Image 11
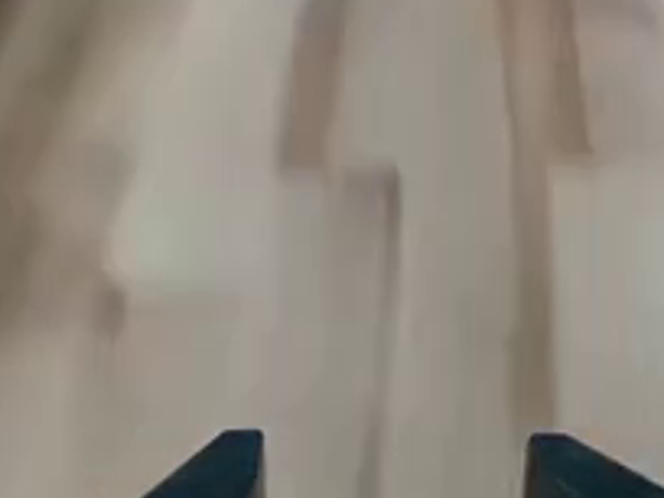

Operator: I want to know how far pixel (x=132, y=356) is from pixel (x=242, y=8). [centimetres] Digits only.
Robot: 17
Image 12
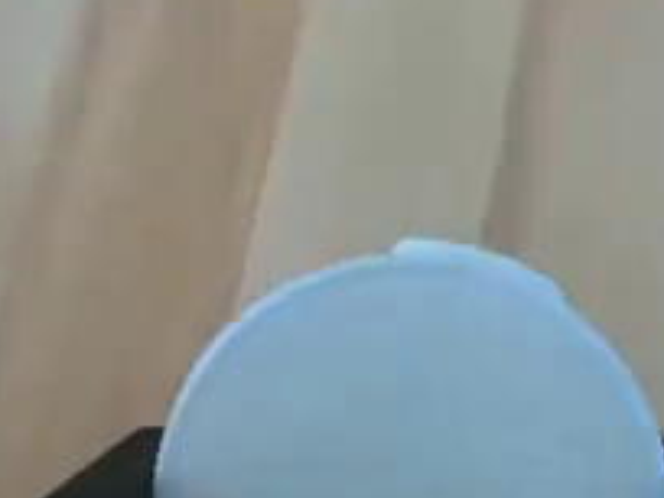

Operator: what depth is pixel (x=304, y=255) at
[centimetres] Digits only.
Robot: 20
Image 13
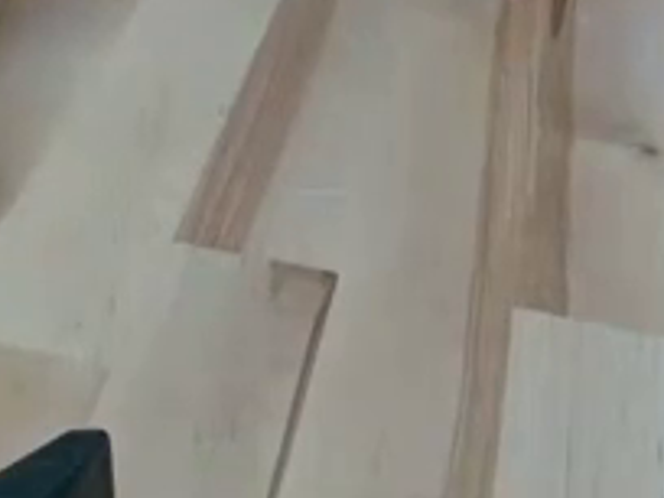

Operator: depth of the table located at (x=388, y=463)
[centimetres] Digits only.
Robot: 22
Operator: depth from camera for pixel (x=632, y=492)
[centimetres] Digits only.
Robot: 22
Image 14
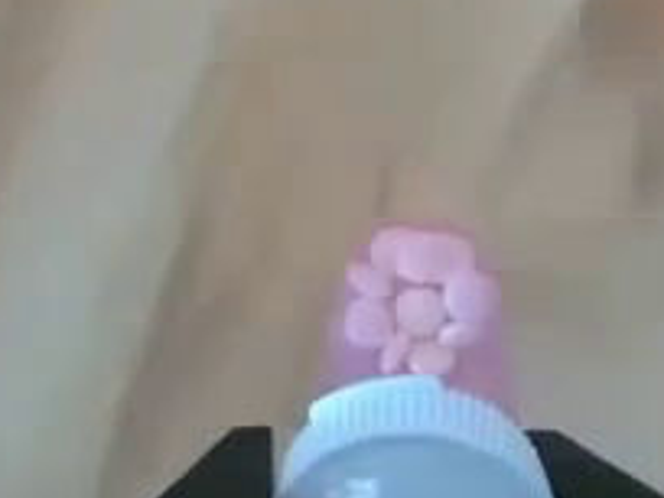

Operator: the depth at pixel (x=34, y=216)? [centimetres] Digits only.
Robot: 16
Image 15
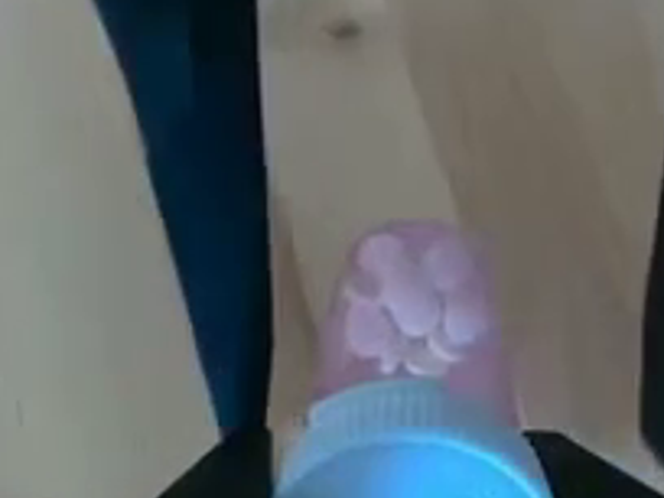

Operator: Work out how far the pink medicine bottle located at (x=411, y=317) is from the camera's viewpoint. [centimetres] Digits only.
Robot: 14
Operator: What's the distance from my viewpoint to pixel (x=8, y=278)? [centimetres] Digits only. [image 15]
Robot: 21
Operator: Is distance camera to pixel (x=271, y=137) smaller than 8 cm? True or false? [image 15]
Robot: false
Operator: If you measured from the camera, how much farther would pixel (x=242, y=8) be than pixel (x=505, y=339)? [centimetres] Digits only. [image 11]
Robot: 12
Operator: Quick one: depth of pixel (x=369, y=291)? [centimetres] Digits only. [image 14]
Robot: 16
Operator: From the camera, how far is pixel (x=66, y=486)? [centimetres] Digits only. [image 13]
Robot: 9
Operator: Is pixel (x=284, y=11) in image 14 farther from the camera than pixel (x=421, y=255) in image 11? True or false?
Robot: false
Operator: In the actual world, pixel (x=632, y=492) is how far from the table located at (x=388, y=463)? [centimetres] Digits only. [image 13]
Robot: 5
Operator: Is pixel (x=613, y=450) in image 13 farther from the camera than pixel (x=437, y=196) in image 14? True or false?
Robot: true
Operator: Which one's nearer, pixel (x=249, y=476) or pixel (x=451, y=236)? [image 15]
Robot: pixel (x=249, y=476)
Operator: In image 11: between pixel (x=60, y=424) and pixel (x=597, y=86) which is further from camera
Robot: pixel (x=597, y=86)
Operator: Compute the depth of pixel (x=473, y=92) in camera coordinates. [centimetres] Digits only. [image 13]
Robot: 32
